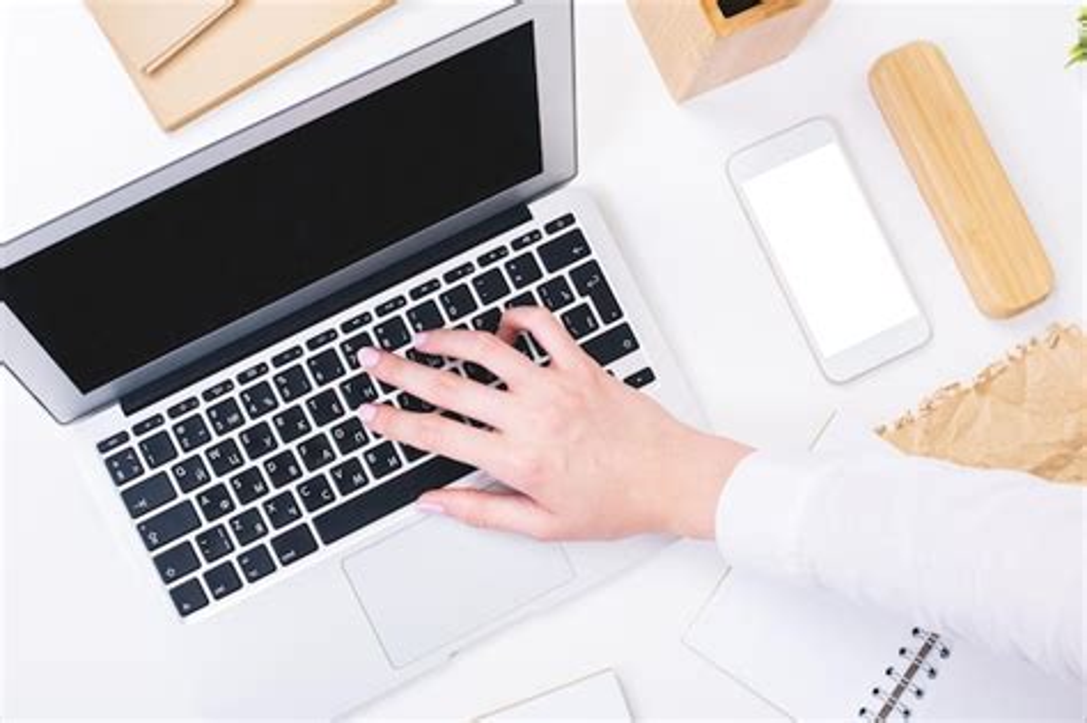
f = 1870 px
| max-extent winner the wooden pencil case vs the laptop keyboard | the laptop keyboard |
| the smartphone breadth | 6.3 centimetres |
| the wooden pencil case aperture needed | 4.5 centimetres |
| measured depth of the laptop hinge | 96.5 centimetres |
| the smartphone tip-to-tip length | 13.7 centimetres |
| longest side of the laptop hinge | 23.2 centimetres |
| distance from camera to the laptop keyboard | 95.3 centimetres |
